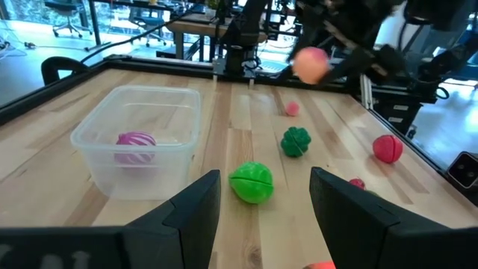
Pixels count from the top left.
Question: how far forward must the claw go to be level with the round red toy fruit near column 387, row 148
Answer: 11.3 inches

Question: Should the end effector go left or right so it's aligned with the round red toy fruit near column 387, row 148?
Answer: right

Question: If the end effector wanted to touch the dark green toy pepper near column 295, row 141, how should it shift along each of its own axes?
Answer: right: 2.9 inches, down: 3.3 inches, forward: 10.4 inches

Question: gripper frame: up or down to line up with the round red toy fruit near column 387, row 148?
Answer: down

